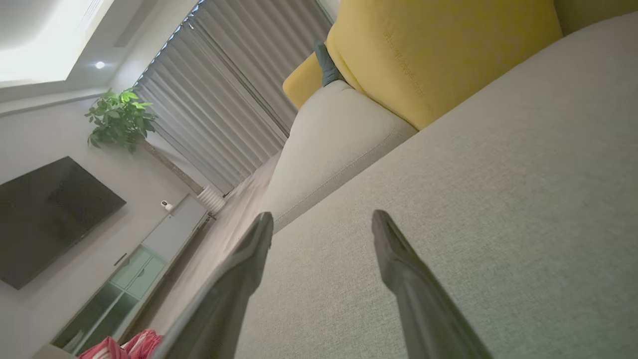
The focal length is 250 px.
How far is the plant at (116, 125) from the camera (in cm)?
309.8
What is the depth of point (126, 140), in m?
3.087
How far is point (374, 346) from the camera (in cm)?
20.0
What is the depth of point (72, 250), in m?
2.088
